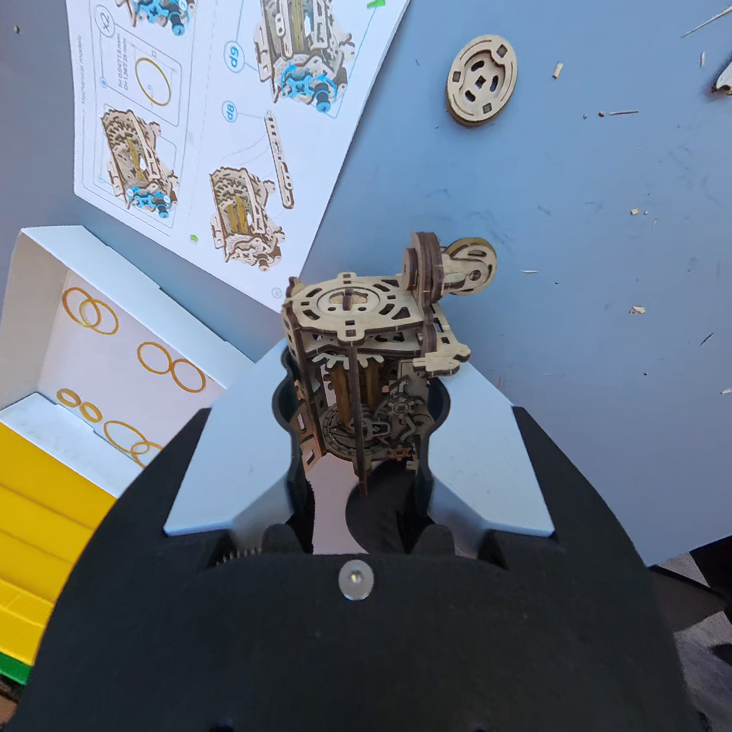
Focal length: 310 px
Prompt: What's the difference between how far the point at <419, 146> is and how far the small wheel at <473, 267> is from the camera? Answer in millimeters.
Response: Around 29 mm

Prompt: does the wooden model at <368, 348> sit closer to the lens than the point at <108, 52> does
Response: Yes

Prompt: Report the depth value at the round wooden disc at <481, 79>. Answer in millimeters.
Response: Around 124 mm

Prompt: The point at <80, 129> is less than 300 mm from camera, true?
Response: Yes

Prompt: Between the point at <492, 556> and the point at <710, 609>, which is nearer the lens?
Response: The point at <492, 556>

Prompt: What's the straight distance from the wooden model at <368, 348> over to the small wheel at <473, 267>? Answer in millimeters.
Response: Around 49 mm

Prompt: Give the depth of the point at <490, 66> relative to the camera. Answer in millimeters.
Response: Around 120 mm

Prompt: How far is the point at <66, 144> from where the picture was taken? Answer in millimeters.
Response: Around 172 mm

